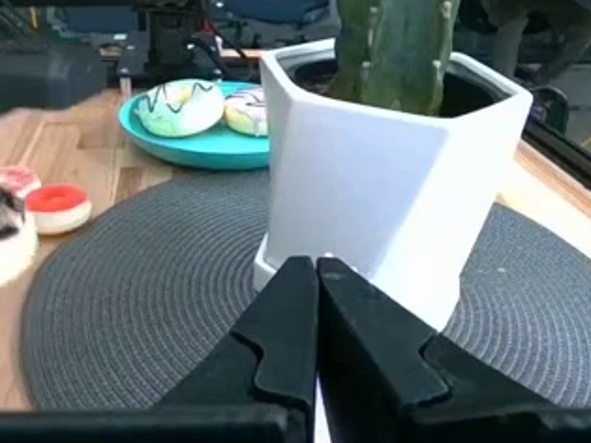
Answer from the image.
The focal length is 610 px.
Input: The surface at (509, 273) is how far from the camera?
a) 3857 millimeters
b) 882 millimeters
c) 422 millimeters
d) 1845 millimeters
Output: c)
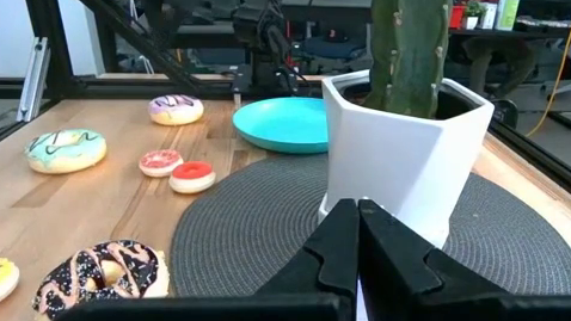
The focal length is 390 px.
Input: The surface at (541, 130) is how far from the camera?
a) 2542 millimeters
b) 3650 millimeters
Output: a)
